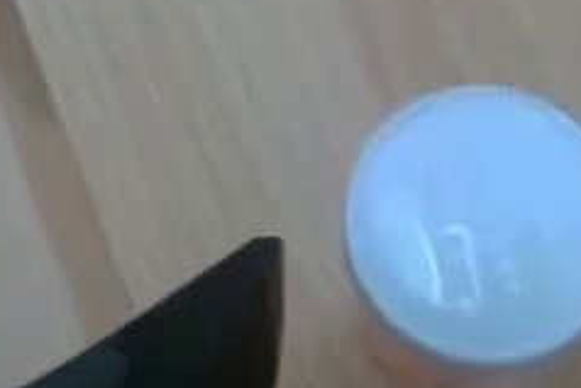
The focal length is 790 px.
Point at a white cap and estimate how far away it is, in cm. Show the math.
Position in the image: (487, 230)
Opposite edges: (485, 86), (485, 364)
Size in the image = 364 - 86 = 278 px
True size ~ 2.7 cm
Depth = focal length * true size / size in the image = 790 * 2.7 / 278 = 7.7 cm
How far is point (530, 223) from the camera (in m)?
0.08
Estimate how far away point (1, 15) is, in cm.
20.1
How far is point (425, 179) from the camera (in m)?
0.08
